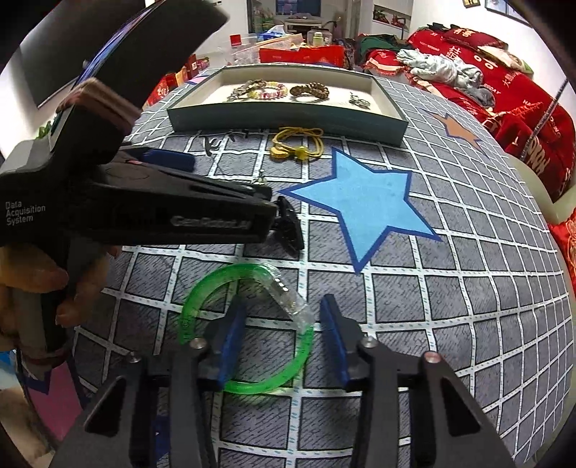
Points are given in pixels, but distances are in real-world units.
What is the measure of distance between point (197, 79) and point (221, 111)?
1.048ft

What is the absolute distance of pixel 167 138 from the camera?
9.06 inches

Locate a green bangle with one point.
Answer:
[248,324]

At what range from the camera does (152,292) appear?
130 millimetres

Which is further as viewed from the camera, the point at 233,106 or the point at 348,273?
the point at 233,106

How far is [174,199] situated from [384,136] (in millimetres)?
236

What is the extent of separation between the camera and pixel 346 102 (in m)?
0.272

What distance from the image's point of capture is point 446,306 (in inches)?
4.79

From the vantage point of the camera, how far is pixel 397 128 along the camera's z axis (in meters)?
0.199

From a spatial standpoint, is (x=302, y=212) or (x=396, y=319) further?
(x=302, y=212)

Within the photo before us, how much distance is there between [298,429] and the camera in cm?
8.9

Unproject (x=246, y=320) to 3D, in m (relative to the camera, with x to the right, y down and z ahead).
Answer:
(-0.021, 0.043, 0.123)

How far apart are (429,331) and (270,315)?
0.347 ft

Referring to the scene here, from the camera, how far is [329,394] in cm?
10.0

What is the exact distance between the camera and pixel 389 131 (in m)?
0.204

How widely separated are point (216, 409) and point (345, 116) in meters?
0.273

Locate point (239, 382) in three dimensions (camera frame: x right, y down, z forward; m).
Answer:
(-0.023, 0.074, 0.102)
